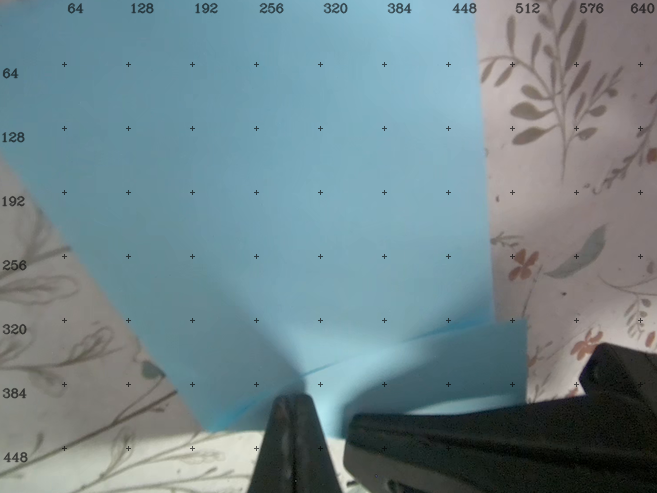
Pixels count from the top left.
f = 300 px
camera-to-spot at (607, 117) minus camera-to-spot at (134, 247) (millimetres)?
By about 40 mm.
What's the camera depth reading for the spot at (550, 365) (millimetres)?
Estimated at 144 mm.
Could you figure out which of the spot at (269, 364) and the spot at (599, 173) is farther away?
The farther one is the spot at (599, 173).
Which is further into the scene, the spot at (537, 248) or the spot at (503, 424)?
Looks like the spot at (537, 248).
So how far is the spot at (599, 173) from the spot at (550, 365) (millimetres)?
Somewhere around 80 mm.
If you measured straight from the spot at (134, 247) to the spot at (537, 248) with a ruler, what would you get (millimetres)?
Around 127 mm.
